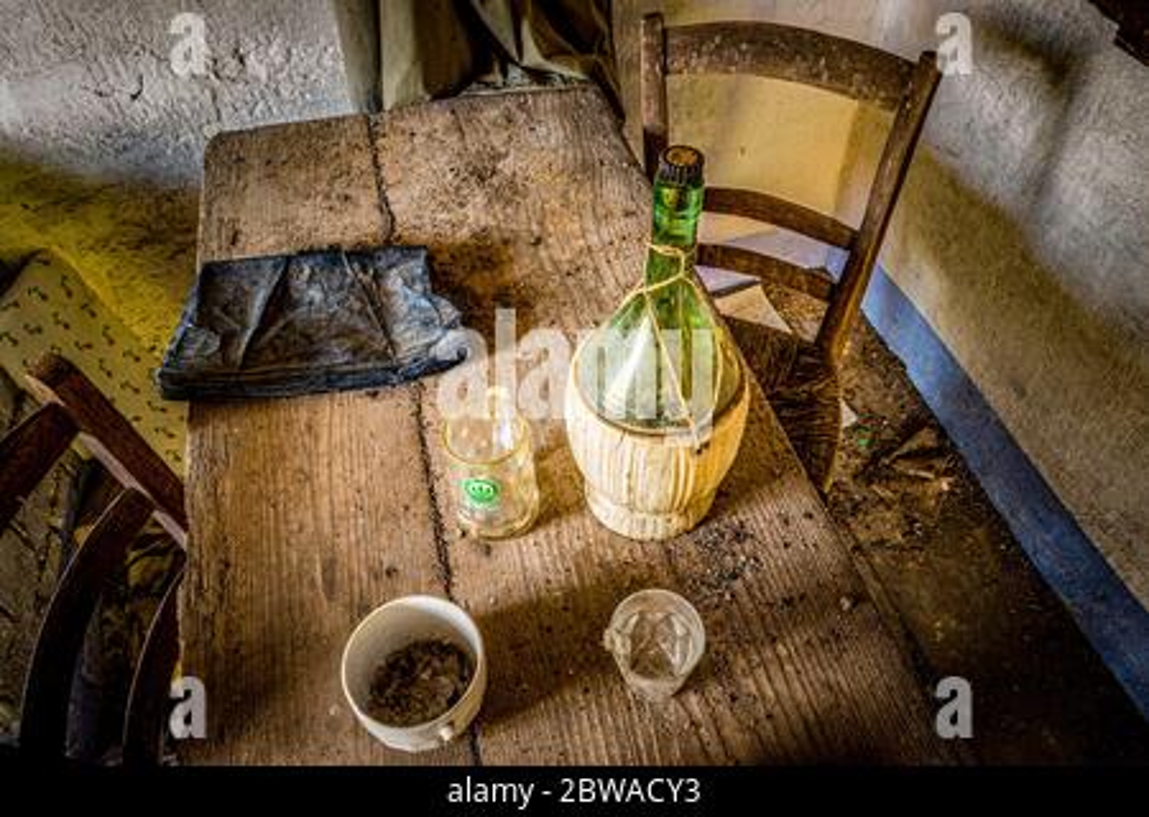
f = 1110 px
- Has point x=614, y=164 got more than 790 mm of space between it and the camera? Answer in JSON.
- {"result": true}
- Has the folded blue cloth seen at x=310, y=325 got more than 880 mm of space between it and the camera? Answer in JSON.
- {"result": true}
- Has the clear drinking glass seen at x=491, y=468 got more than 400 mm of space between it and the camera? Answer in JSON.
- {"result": true}
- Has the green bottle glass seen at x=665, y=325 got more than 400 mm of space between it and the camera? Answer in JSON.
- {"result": true}
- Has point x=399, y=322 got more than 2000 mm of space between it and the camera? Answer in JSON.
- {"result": false}
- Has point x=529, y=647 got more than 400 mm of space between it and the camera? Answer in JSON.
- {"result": true}
